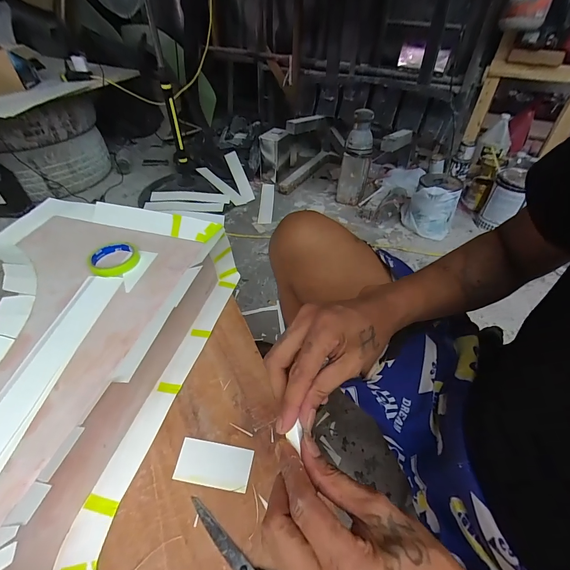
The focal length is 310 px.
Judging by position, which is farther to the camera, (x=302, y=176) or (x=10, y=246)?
(x=302, y=176)

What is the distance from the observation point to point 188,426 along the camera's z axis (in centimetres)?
52.6

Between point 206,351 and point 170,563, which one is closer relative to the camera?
point 170,563

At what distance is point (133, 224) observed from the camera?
27.59 inches

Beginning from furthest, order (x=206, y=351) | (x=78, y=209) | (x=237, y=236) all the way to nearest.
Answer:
(x=237, y=236), (x=78, y=209), (x=206, y=351)

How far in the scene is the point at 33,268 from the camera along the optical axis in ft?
1.964

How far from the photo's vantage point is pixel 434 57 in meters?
1.411

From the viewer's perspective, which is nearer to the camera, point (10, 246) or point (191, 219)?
point (10, 246)

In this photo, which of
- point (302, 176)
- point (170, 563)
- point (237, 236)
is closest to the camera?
point (170, 563)

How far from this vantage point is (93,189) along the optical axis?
1607 millimetres

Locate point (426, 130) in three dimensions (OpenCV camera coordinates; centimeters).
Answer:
(66.3, -72.5, 145.1)

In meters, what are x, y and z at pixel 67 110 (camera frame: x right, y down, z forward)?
(-0.988, -0.794, 1.405)

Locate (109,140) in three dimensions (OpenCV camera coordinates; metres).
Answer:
(-1.149, -0.945, 2.018)

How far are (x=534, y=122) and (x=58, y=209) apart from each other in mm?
2365

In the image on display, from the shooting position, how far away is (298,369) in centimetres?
23.6

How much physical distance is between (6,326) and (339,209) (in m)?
1.281

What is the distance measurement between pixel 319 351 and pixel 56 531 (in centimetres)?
43.9

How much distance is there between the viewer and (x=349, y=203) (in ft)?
4.922

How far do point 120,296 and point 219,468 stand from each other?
1.094 ft

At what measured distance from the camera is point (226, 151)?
5.607 feet

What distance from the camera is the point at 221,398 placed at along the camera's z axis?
22.01 inches

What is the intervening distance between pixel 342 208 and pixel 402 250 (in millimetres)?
394

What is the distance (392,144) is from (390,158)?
0.427 meters
